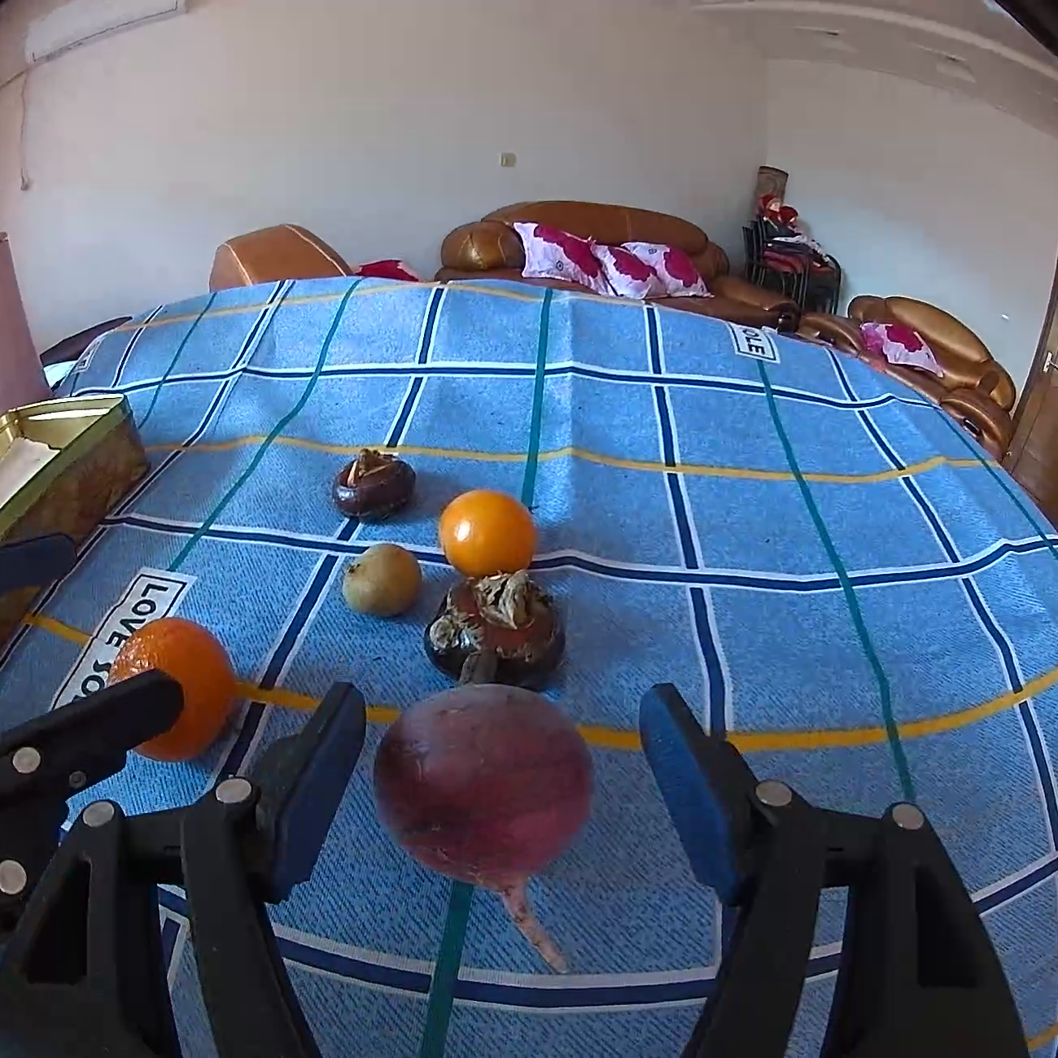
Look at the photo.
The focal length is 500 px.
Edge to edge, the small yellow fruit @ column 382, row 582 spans 3 centimetres.
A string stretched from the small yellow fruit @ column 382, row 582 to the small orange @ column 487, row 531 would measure 4 centimetres.
